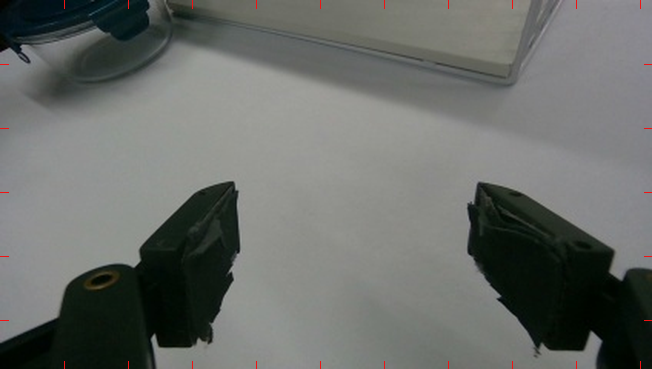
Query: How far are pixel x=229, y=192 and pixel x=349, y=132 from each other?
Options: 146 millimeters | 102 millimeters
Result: 146 millimeters
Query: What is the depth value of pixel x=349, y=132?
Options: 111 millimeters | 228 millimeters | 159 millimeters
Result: 228 millimeters
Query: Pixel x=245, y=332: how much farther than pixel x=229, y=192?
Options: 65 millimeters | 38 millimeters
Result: 65 millimeters
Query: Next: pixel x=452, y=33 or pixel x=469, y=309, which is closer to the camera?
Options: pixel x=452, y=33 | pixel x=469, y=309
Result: pixel x=469, y=309
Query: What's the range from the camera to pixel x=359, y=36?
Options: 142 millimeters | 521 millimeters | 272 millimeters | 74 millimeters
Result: 272 millimeters
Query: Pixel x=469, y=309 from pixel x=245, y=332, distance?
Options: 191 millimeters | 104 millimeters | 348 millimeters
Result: 104 millimeters
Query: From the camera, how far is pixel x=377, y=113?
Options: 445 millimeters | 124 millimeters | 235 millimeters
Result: 235 millimeters
